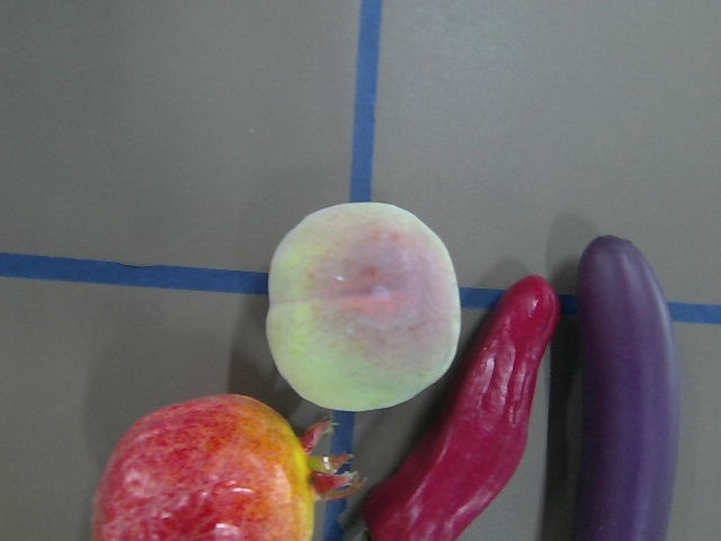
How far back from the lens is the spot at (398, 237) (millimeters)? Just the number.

179

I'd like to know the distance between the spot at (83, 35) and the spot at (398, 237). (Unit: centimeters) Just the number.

16.6

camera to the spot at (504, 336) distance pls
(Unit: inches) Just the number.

9.0

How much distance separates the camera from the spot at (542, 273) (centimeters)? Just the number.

25.5

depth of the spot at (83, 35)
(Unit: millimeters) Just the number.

224

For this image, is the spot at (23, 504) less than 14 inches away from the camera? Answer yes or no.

yes

